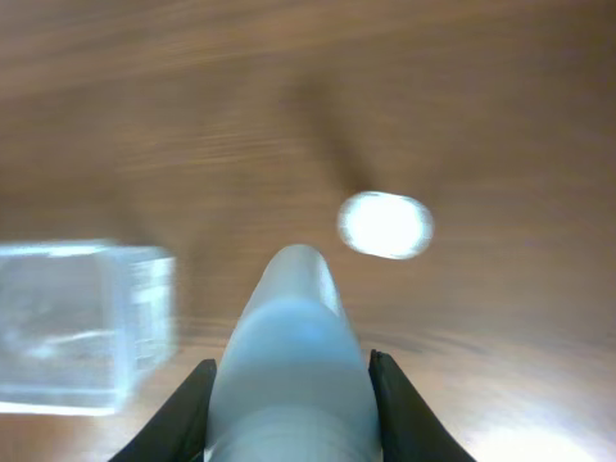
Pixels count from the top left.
Prompt: I want to know how far the spot at pixel (547, 53) is from the camera. I need it in mm. No need to be exact. Spell it out.
Response: three hundred thirty-nine millimetres

Prompt: Depth estimate for the spot at pixel (339, 132), please. I need it in mm. No need to be exact. Spell it out.
Response: three hundred sixty-six millimetres

Prompt: Find the depth of the spot at pixel (77, 362). I need it in mm. No need to be exact. Spell it out.
Response: four hundred sixteen millimetres

Prompt: Estimate how far from the lens the spot at pixel (126, 149) is. I need it in mm. No need to be exact. Spell it out.
Response: four hundred millimetres

Prompt: What's the range from the camera to the spot at pixel (32, 114)? I need it in mm. No need to be exact. Spell it out.
Response: four hundred seventeen millimetres

Prompt: Give the 3D distance separating the spot at pixel (273, 221) and the spot at pixel (339, 132). I need it in mm. No need to be exact. Spell it out.
Response: ninety-seven millimetres

